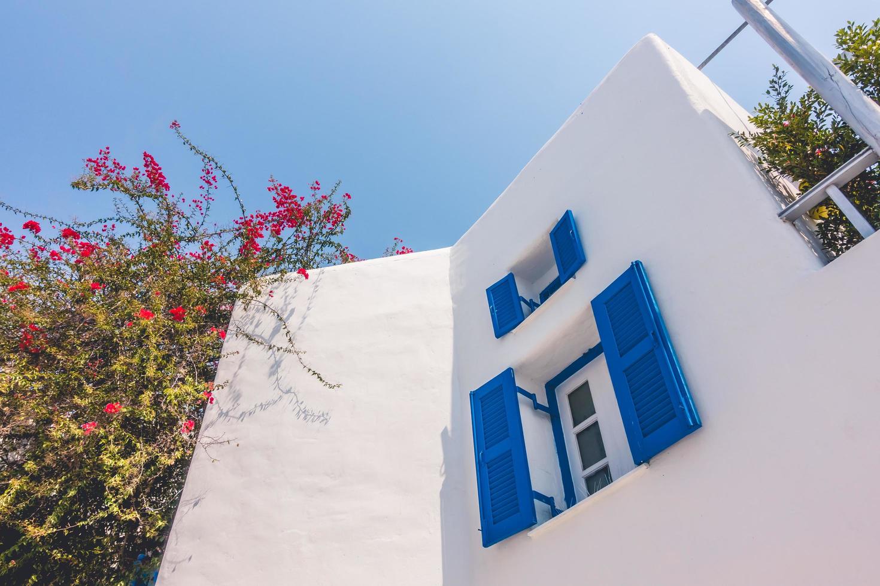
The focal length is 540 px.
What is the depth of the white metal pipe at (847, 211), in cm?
294.7
